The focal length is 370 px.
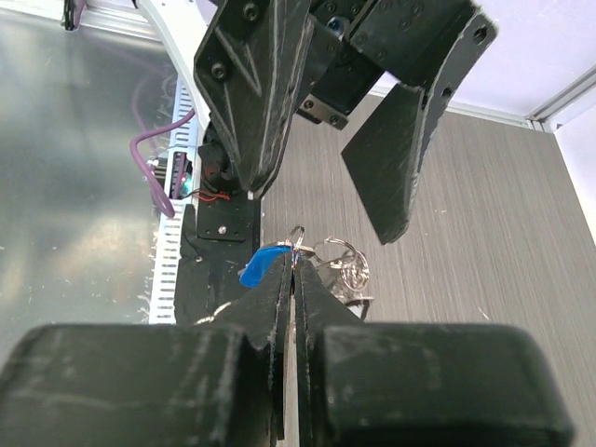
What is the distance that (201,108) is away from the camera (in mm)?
428

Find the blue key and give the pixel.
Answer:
(261, 267)

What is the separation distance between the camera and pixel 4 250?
1.401 feet

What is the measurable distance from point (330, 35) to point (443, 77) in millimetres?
60

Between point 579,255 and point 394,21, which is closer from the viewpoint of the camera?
point 394,21

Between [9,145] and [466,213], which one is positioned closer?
[9,145]

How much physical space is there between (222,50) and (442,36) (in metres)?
0.11

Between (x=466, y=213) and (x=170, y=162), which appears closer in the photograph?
(x=170, y=162)

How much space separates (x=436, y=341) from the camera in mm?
34

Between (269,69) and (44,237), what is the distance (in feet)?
1.43

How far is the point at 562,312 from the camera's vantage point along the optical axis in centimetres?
64.8

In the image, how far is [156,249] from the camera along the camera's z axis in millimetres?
480

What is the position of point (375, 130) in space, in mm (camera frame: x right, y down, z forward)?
(42, -51, 200)

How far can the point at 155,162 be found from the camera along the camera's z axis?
52.8 centimetres

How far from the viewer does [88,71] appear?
0.55 meters

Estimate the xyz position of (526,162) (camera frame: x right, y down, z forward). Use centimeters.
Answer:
(49.3, -13.1, 78.3)

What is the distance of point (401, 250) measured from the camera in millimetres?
596

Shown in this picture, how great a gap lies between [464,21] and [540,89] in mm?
828
